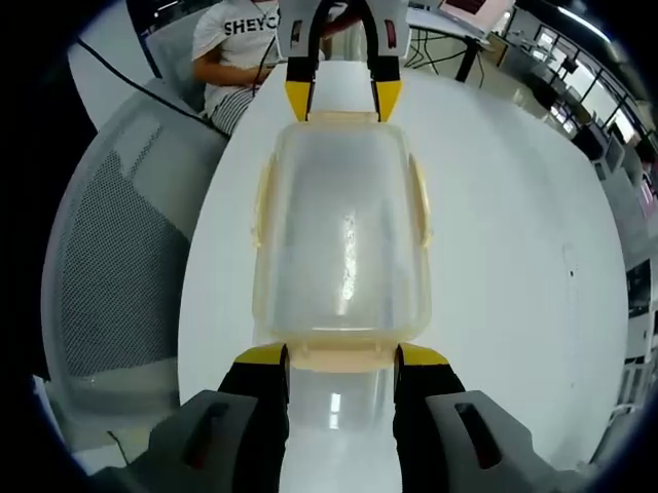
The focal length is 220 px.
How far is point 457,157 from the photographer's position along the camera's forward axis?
273 mm

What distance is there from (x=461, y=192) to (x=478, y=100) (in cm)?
35.1

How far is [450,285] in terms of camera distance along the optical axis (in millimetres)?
213

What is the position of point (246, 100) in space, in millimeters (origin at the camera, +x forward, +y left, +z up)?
(507, 276, 457)

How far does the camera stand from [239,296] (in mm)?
209

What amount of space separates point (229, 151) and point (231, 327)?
9.67 inches

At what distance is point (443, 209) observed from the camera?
243 mm

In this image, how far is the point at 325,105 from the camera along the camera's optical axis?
0.306m

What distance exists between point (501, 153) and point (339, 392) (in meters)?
0.448

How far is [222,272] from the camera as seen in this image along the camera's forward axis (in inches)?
8.55

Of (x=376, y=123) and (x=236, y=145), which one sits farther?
(x=236, y=145)

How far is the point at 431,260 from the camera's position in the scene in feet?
0.726

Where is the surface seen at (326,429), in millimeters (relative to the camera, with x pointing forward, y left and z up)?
(165, 11, -183)

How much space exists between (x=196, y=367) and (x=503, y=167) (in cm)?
52.9

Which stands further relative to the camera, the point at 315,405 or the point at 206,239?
the point at 206,239

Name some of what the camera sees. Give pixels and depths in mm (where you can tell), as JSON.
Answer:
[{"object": "chair", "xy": [107, 267]}, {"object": "white T-shirt", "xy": [242, 36]}, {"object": "side latches", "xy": [419, 204], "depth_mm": 134}]

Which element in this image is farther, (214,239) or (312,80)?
(214,239)

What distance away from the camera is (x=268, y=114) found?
0.985 ft
